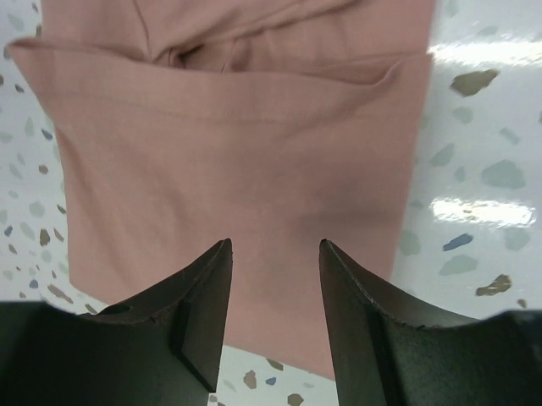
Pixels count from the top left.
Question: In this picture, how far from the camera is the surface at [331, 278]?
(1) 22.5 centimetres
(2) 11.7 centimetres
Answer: (2)

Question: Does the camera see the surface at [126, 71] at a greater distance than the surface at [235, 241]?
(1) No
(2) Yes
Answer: (1)

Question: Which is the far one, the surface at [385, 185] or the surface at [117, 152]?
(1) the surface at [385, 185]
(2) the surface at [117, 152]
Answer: (2)

